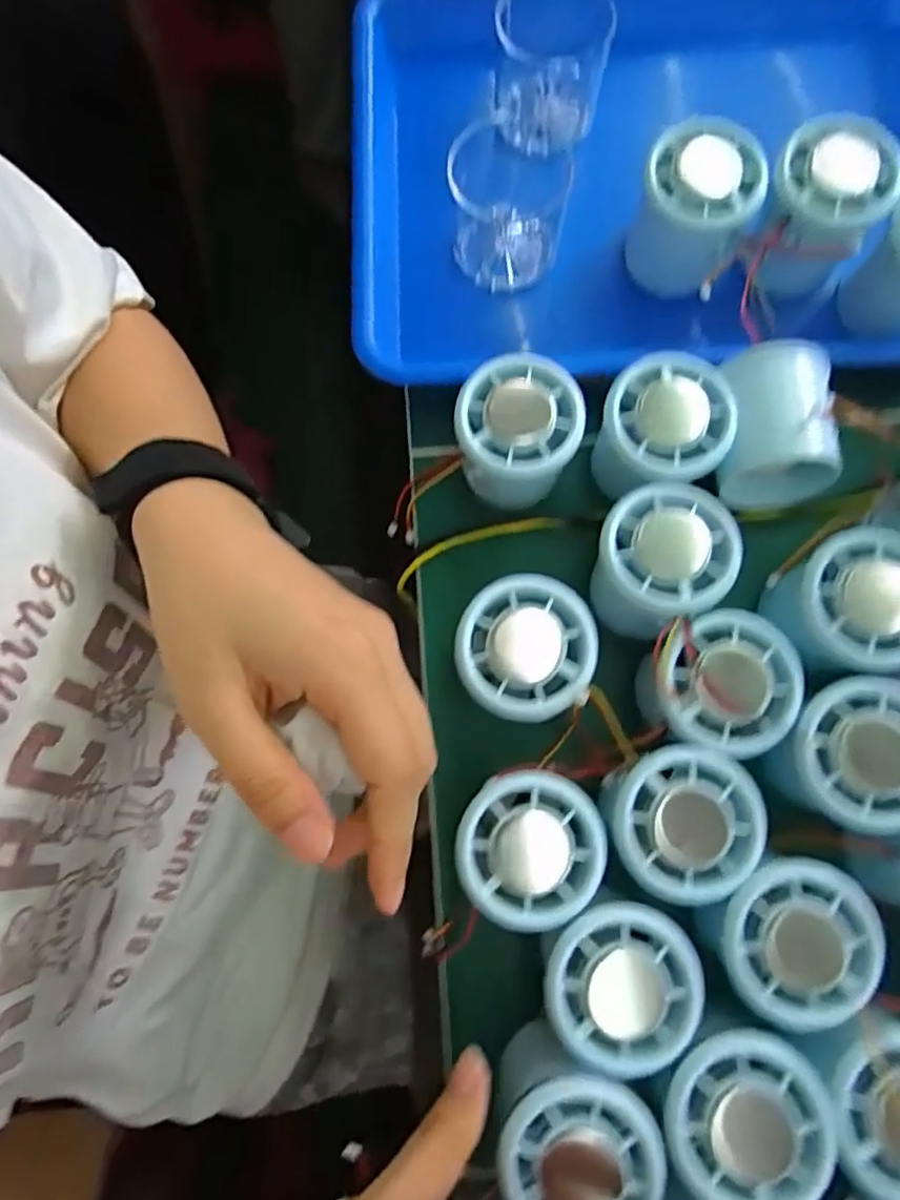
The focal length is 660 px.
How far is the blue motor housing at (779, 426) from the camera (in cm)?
30.5
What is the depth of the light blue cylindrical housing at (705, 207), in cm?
33.2
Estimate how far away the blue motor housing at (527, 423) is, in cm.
31.6
